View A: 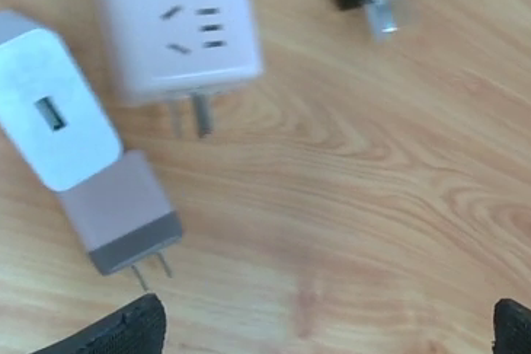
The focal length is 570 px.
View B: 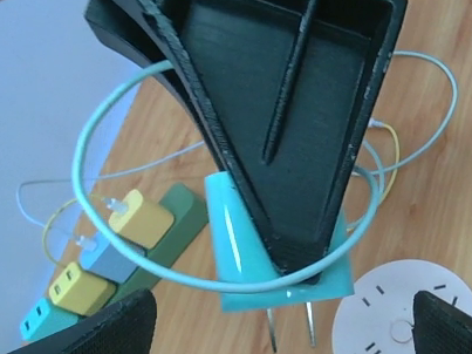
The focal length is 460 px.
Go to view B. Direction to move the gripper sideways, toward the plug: left.
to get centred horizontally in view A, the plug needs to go right.
